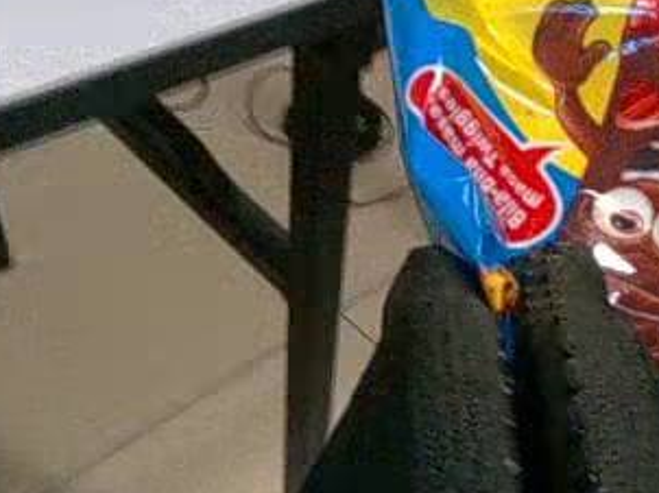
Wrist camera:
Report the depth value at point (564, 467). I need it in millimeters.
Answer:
64
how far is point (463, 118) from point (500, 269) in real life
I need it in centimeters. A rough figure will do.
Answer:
2
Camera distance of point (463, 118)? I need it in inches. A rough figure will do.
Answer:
4
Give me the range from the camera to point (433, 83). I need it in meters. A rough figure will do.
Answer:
0.11
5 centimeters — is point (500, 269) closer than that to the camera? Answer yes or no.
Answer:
No
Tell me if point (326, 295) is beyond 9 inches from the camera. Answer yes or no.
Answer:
Yes
